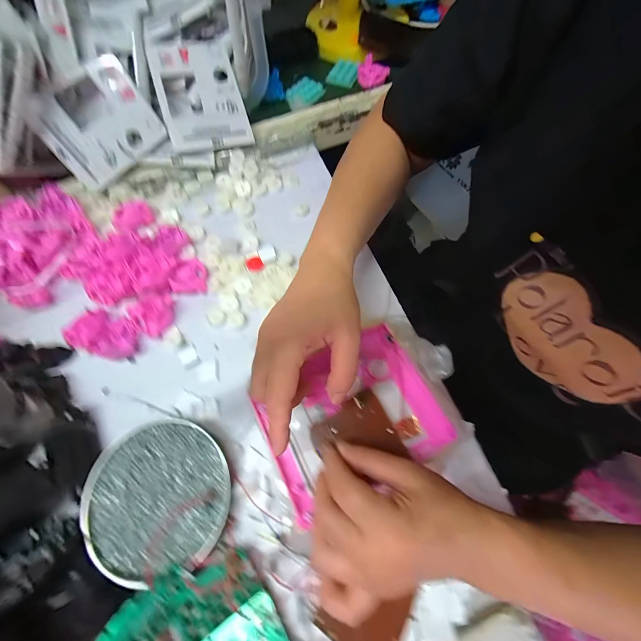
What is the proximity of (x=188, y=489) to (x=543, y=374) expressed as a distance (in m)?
0.345

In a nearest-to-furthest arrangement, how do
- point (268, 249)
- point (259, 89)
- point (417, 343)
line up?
1. point (417, 343)
2. point (268, 249)
3. point (259, 89)

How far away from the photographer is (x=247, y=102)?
474 mm

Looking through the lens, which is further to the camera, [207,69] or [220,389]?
[207,69]

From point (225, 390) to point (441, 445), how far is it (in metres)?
0.237

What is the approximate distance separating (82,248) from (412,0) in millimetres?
712

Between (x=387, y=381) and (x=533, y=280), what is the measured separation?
0.519 ft

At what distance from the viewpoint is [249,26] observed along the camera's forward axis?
39.5 centimetres

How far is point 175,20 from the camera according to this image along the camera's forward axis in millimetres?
391

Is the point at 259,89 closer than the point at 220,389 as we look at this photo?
No

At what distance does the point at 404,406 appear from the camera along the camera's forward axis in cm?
29.4

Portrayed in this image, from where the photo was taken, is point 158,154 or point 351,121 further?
point 351,121

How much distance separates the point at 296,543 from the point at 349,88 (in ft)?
2.217

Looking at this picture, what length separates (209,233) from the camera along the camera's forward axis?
0.405 m

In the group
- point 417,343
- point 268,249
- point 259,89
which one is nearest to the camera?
point 417,343

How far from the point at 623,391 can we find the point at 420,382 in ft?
0.501

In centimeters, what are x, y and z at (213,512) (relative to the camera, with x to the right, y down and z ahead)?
(-10.4, 18.6, 27.6)

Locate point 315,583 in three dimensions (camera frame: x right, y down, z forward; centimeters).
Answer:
(-0.5, 23.9, 25.9)

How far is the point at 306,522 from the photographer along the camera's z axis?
244 millimetres

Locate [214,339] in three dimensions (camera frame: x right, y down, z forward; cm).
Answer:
(-13.2, 2.4, 35.2)

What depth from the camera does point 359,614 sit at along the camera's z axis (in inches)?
7.47

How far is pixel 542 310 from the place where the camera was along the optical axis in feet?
0.695

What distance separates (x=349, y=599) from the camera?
19.5 cm
